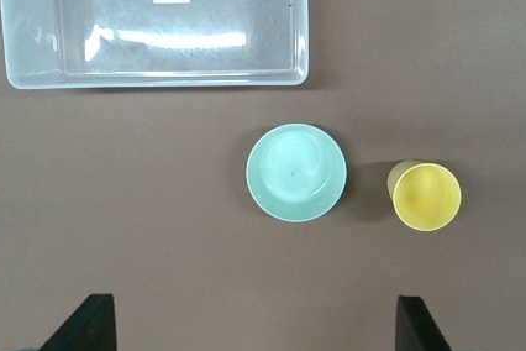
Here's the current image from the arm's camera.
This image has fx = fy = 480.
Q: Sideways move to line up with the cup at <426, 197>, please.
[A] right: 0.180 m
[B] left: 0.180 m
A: A
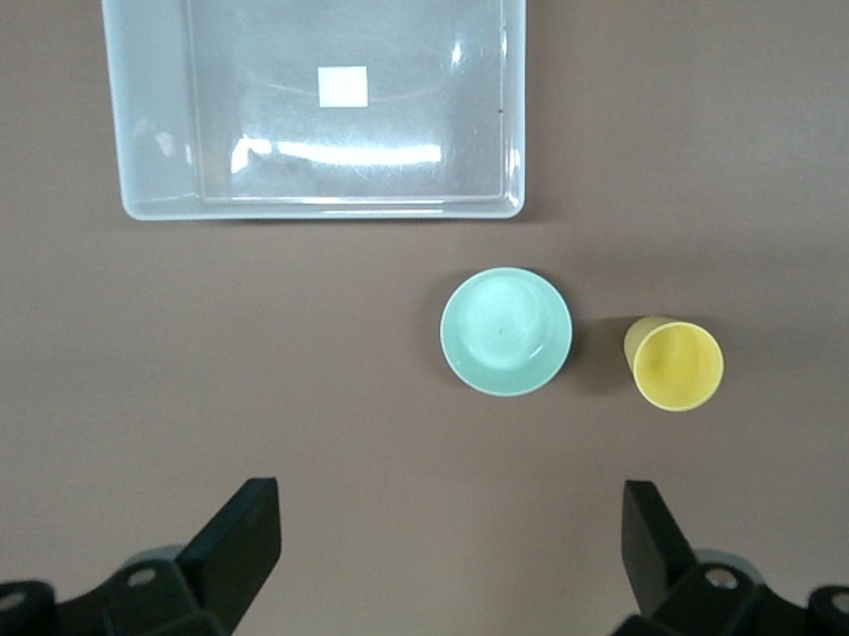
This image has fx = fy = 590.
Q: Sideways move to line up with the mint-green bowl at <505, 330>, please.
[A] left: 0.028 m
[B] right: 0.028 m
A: B
